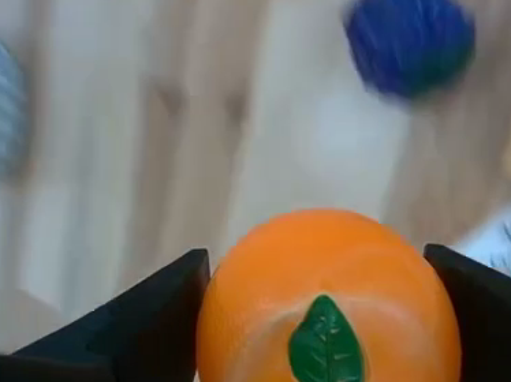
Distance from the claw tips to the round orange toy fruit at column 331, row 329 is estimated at 38 mm.
